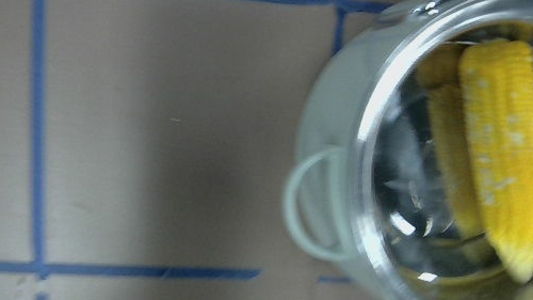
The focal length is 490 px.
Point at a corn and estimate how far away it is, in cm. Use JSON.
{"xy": [498, 76], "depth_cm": 33.8}
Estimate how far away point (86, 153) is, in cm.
43.5
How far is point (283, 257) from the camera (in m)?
0.464
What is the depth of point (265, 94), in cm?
43.7
